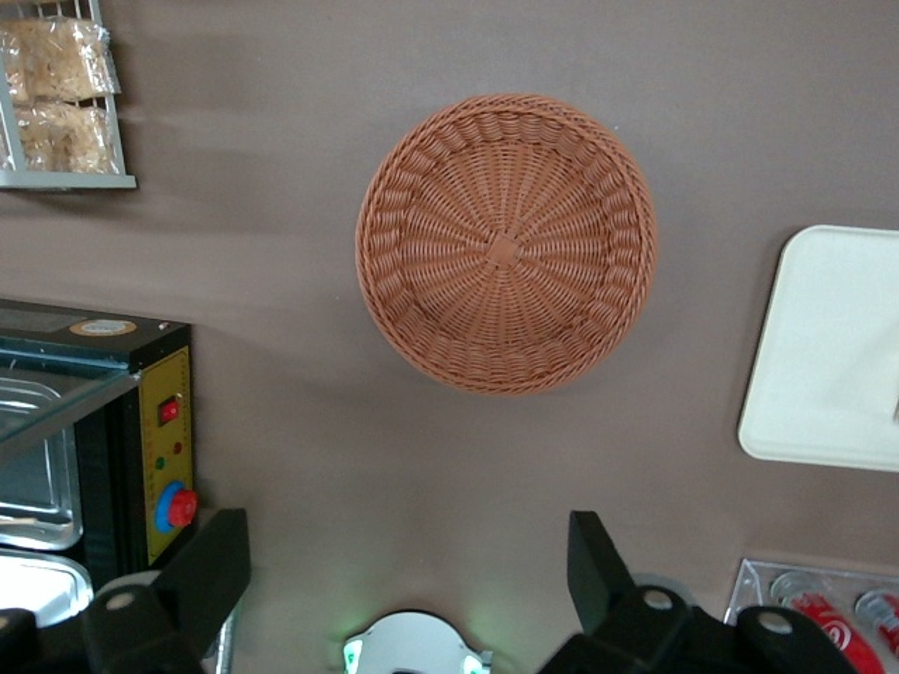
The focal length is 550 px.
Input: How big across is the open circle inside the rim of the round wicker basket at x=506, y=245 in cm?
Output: Approx. 27.4 cm.
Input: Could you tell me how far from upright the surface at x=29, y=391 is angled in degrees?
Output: Approx. 29°.
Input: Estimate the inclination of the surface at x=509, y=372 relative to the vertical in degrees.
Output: Approx. 36°.
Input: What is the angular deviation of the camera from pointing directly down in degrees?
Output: Approx. 16°.
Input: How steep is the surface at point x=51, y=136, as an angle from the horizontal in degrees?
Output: Approx. 23°.
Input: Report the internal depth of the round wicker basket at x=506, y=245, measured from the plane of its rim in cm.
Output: Approx. 4.6 cm.
